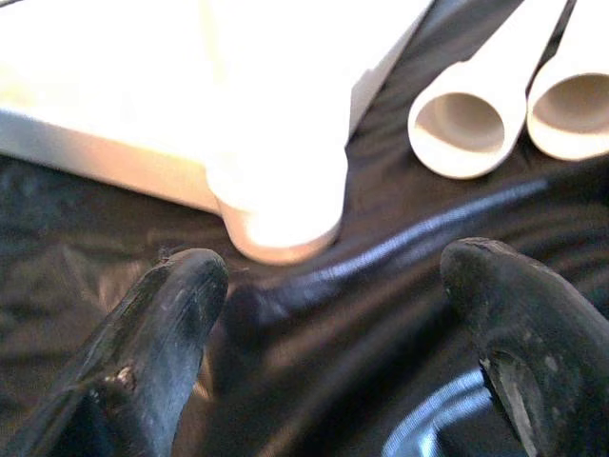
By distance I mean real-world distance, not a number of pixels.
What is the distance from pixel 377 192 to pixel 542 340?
0.429 ft

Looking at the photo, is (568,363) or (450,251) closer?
(568,363)

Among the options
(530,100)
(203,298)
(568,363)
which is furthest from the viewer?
(530,100)

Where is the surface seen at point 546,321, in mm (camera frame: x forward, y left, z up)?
(65, -41, -17)

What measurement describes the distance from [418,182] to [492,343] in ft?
0.420

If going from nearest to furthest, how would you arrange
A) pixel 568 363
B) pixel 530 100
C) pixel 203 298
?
pixel 568 363 → pixel 203 298 → pixel 530 100

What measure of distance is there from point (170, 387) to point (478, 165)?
16.8 cm

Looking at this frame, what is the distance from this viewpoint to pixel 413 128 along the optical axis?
19.1 cm

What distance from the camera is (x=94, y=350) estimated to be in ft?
0.199

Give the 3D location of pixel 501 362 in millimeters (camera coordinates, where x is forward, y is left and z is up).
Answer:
(74, -38, -27)

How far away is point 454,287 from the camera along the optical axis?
9.5 centimetres

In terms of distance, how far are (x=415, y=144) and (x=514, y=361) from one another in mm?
140

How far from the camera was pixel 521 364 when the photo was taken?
6.9cm

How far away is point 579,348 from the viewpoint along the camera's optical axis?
5.9 centimetres

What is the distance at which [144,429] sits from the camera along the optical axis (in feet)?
0.200

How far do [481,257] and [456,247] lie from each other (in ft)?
0.035

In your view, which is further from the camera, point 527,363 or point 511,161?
point 511,161

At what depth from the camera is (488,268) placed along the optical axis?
81 millimetres

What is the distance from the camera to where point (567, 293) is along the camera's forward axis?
67 mm

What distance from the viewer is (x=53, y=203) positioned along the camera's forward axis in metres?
0.205

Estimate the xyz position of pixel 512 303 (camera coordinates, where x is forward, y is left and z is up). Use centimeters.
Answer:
(7.2, -3.9, -1.5)

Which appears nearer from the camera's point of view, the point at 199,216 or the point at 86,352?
the point at 86,352

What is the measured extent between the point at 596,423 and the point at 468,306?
0.112ft
